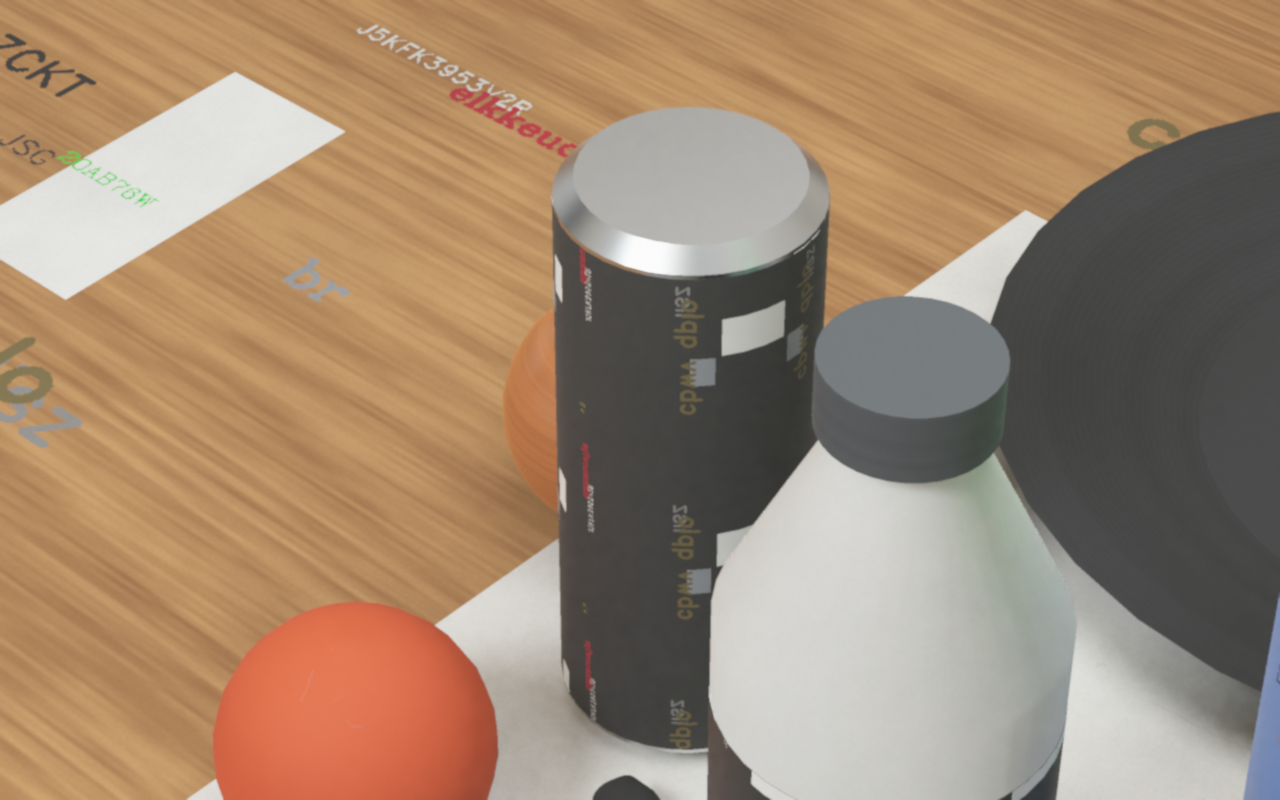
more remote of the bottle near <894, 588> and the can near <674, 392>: the can
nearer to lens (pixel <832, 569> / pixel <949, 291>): pixel <832, 569>
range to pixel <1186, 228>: 79 centimetres
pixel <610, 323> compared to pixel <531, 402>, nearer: pixel <610, 323>
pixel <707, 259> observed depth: 58 centimetres
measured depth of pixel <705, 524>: 62 centimetres
